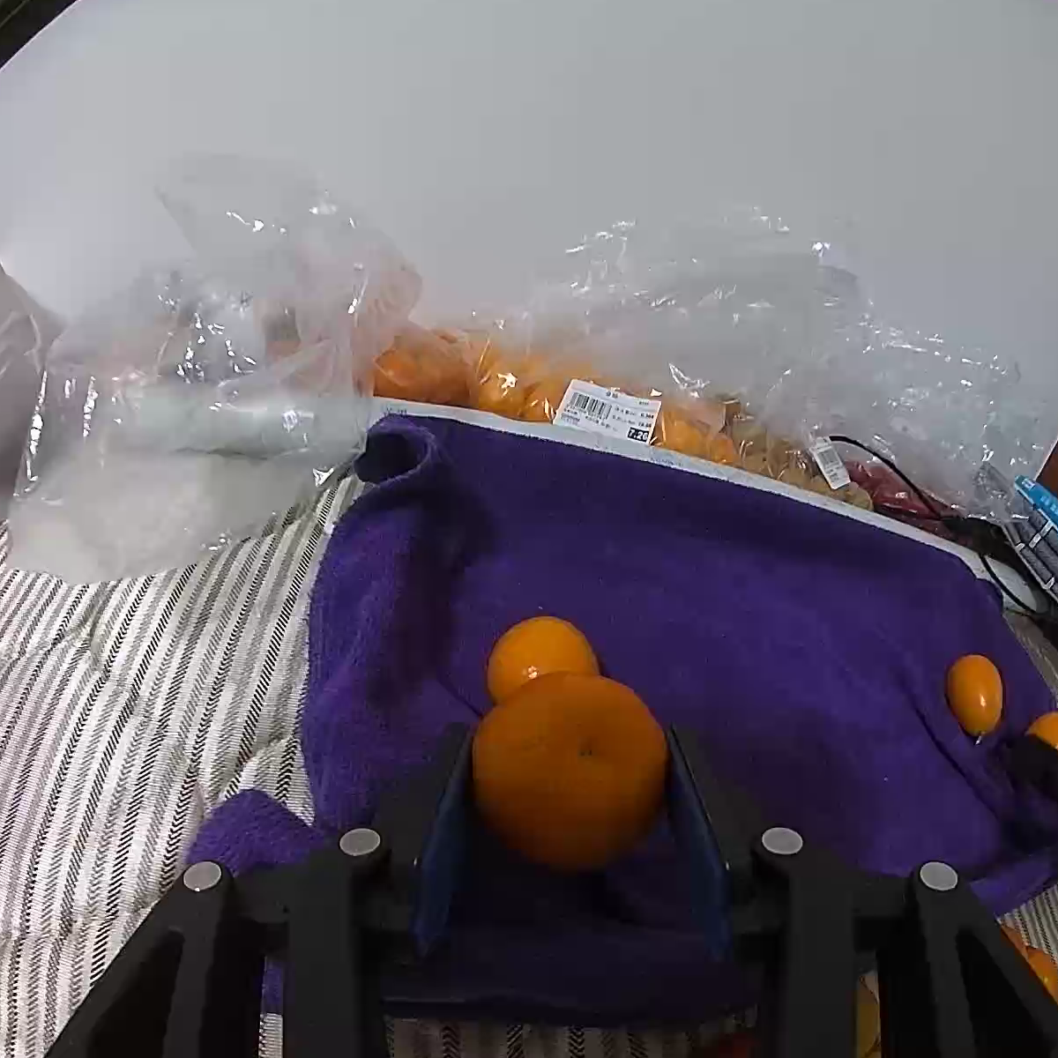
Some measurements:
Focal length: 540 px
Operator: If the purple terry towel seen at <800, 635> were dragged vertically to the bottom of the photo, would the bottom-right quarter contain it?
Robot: Yes.
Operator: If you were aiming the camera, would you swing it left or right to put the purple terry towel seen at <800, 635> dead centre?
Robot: Right.
